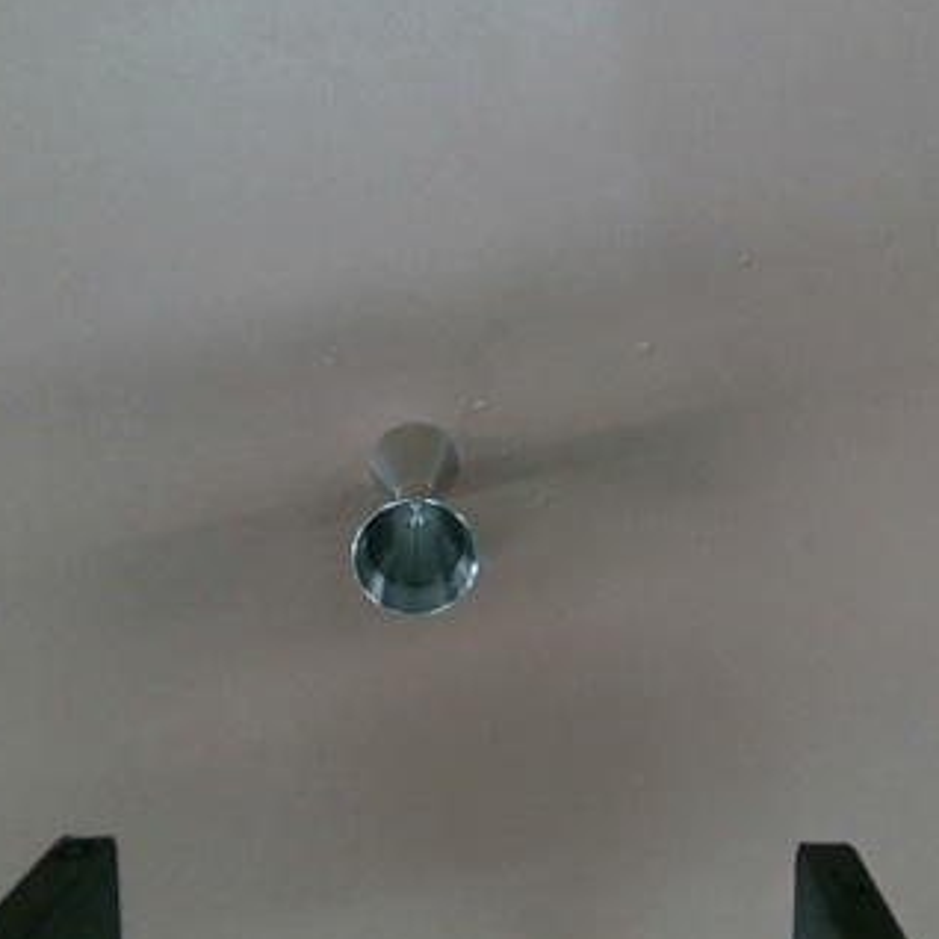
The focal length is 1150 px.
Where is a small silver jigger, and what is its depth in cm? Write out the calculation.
Pixel: (417, 553)
Edges: (389, 433), (427, 612)
Apparent size = √((427 - 389)² + (612 - 433)²) = 183 px
Real size ≈ 8.5 cm
Depth = focal length · real size / apparent size = 1150 · 8.5 / 183 = 53.4 cm
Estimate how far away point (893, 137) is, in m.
0.524
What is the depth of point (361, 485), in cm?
53.9
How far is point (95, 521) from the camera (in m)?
0.527
